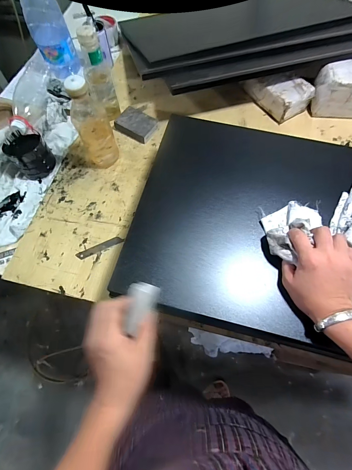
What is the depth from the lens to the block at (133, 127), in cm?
66.8
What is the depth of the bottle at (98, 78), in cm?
61.5
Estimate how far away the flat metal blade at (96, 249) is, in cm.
53.7
